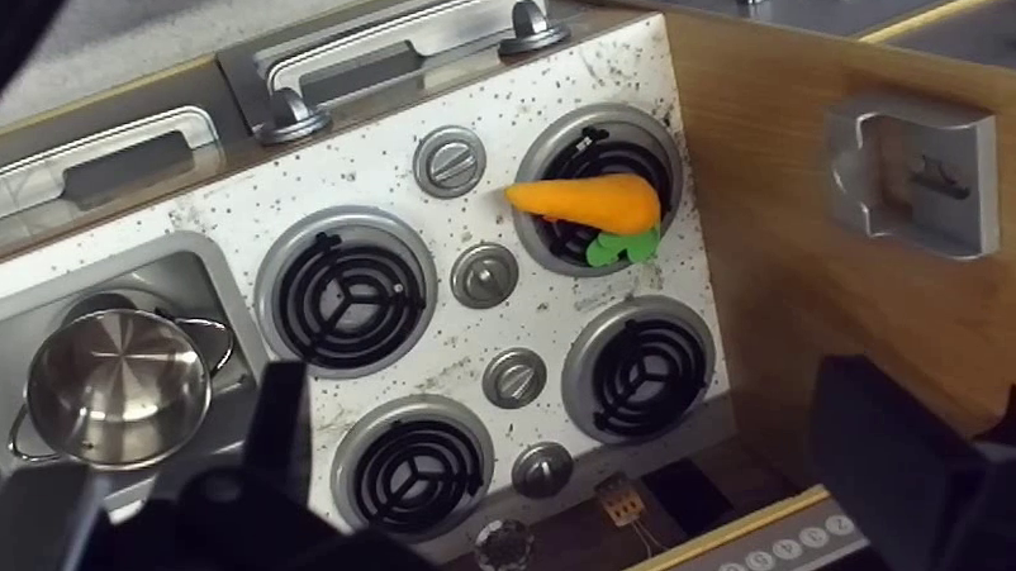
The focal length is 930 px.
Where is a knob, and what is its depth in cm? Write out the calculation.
Location: (488, 267)
Edges: (451, 276), (517, 276)
Size in the image = 517 - 451 = 66 px
Real size ≈ 5.1 cm
Distance = focal length × real size / size in the image = 930 × 5.1 / 66 = 71.9 cm
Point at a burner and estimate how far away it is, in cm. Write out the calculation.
Location: (640, 366)
Edges: (565, 369), (713, 369)
Size in the image = 713 - 565 = 148 px
Real size ≈ 12.2 cm
Distance = focal length × real size / size in the image = 930 × 12.2 / 148 = 76.7 cm
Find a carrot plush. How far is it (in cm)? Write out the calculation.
Location: (612, 201)
Edges: (512, 205), (660, 205)
Size in the image = 660 - 512 = 148 px
Real size ≈ 10.3 cm
Distance = focal length × real size / size in the image = 930 × 10.3 / 148 = 64.7 cm
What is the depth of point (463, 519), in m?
0.761
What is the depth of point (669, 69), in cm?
67.6
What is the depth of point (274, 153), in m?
0.648
